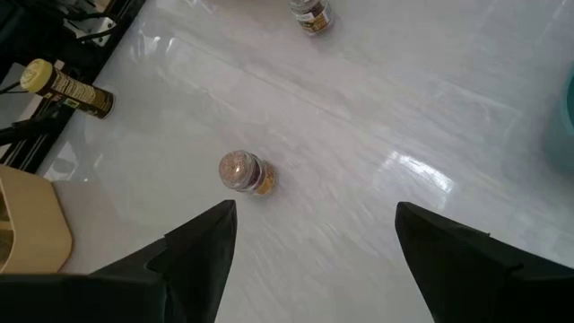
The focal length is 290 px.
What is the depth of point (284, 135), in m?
0.329
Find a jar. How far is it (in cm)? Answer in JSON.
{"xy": [247, 174], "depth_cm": 27.3}
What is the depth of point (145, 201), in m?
0.401
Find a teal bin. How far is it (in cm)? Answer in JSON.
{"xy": [559, 137], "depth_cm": 22.1}
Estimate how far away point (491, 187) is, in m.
0.232
